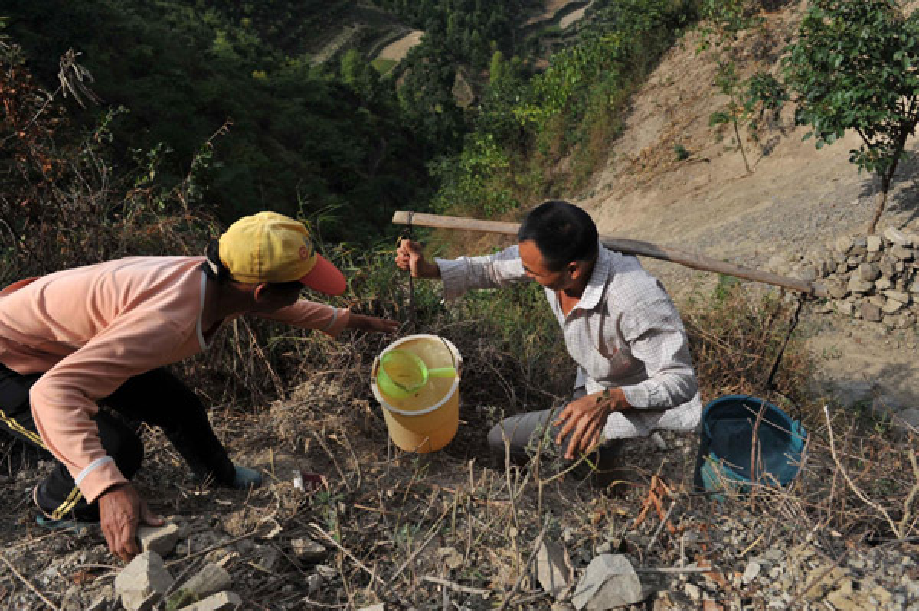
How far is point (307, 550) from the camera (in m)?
1.645
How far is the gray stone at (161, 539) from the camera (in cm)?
150.8
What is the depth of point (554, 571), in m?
1.448
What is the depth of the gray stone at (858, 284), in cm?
502.3
